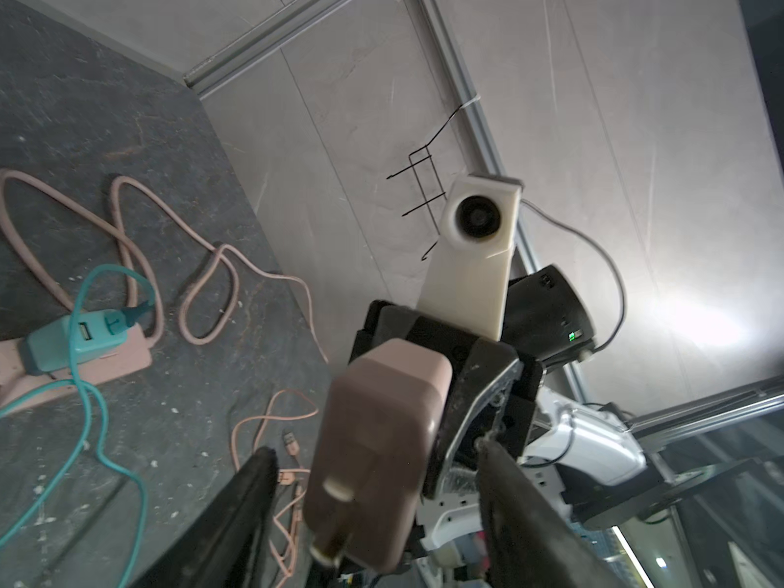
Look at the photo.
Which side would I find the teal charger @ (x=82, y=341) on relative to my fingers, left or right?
left
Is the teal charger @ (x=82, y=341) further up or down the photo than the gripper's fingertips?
up
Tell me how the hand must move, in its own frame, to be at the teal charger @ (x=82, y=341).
7.7 inches to the left, 1.8 inches down, 4.6 inches forward
